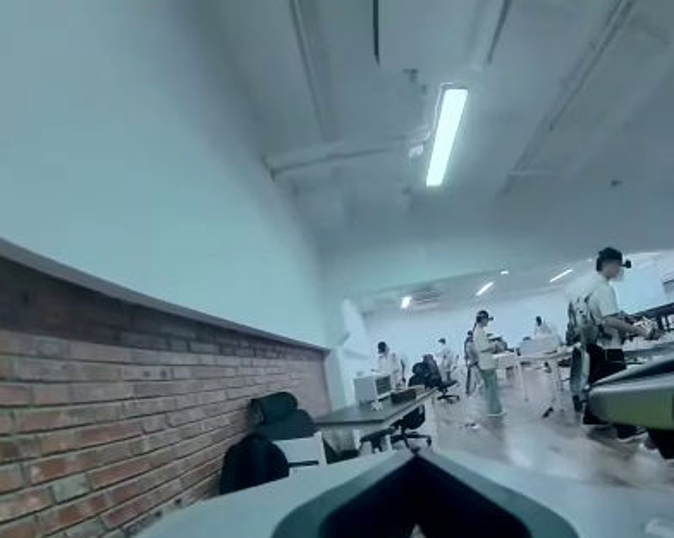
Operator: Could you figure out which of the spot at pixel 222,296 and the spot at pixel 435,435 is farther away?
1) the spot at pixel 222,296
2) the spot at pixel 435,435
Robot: 2
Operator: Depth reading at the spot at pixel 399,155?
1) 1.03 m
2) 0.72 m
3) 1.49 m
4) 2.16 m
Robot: 4
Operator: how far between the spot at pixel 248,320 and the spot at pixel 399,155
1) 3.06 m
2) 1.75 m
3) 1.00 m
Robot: 2
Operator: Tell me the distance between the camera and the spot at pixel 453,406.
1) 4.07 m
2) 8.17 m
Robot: 1
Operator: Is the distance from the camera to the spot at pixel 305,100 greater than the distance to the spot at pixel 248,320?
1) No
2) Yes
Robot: 2
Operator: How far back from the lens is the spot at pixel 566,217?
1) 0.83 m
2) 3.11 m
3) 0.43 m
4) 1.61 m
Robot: 2
